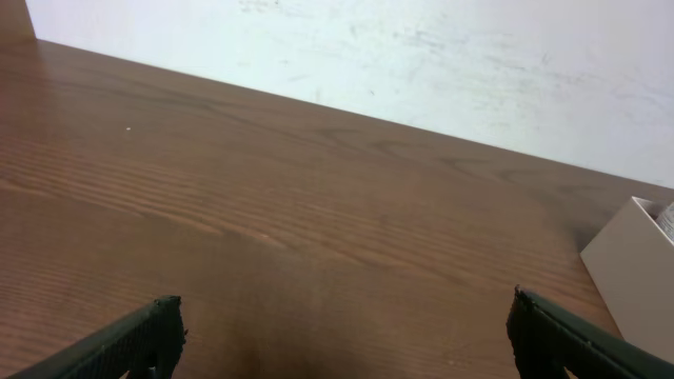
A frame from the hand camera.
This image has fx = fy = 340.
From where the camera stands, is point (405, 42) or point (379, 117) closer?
point (405, 42)
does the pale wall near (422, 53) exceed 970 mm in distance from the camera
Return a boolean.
false
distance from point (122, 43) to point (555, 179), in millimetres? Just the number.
762
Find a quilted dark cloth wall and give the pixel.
can't see any quilted dark cloth wall
